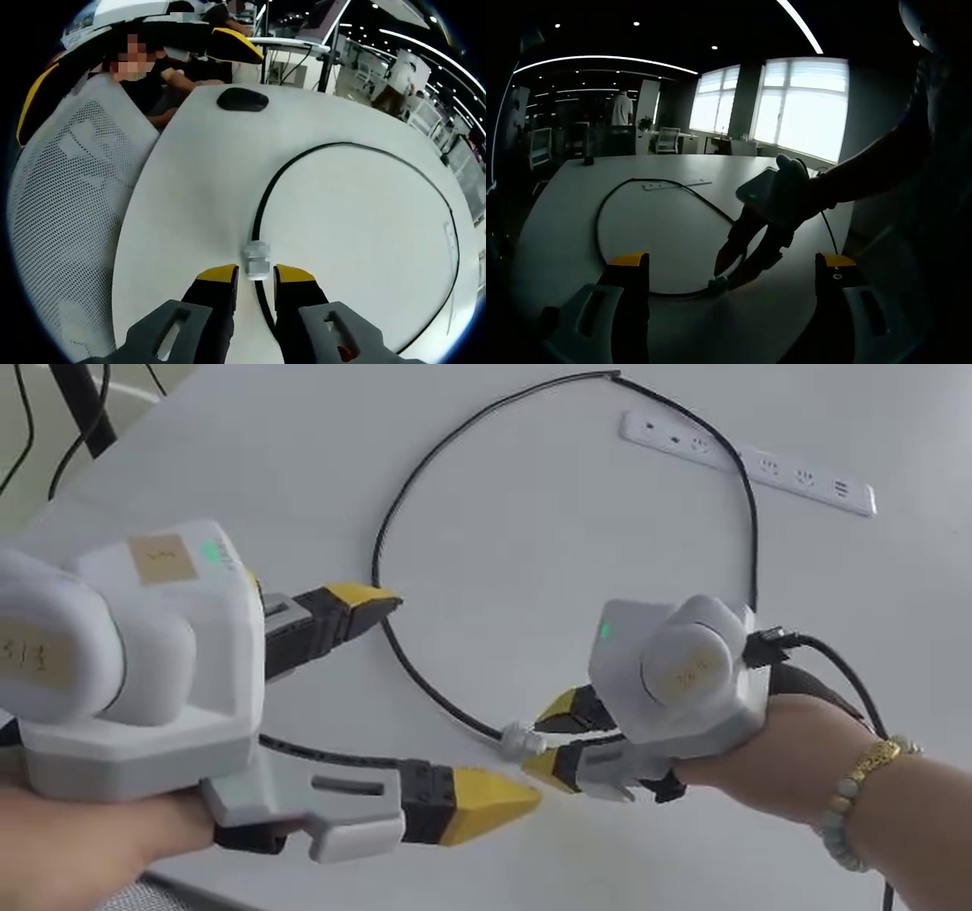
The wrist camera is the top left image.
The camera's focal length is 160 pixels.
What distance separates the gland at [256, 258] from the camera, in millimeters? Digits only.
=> 115
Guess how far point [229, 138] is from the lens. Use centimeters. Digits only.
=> 22.7
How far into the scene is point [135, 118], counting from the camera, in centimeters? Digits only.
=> 19.0
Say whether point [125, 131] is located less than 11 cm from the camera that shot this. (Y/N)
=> N.
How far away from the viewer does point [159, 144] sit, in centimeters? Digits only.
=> 21.9
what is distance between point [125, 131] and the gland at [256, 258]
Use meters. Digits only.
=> 0.245
